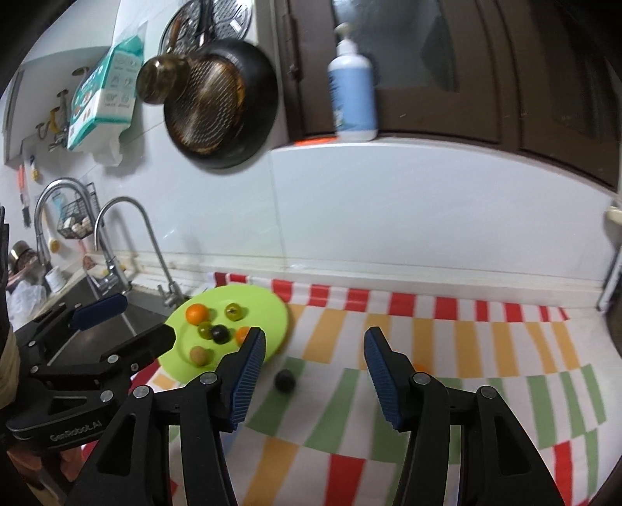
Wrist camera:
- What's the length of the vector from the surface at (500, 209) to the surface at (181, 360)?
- 521 millimeters
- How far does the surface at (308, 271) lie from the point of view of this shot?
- 416 millimeters
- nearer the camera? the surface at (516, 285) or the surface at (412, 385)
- the surface at (412, 385)
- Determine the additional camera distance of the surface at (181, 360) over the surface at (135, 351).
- 200 millimeters
